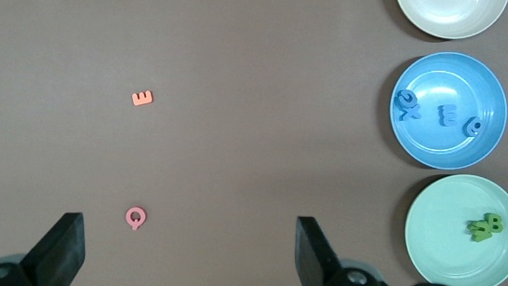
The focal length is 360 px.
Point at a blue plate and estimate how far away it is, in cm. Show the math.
Location: (448, 98)
Opposite edges: (447, 52), (447, 169)
Apparent size = 169 − 52 = 117 px
Real size ≈ 19.7 cm
Distance = focal length × real size ÷ apparent size = 360 × 19.7 ÷ 117 = 60.6 cm
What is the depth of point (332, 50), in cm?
63.0
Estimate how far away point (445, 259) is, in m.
0.616
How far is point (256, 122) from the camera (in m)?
0.626
